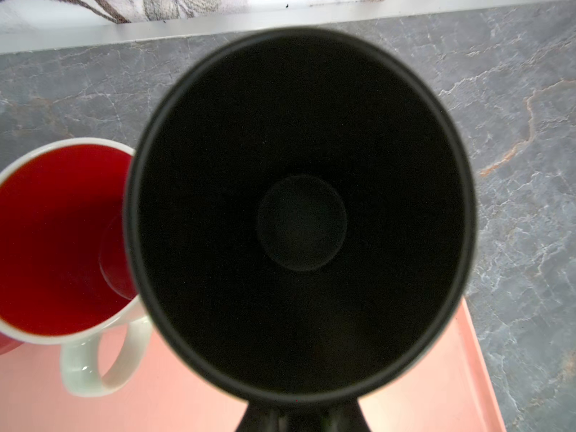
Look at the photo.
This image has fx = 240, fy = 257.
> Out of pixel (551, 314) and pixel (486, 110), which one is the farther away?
pixel (486, 110)
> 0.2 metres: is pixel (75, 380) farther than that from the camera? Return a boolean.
False
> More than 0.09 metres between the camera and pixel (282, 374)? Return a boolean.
False
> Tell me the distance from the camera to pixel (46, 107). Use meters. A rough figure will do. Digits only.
0.21
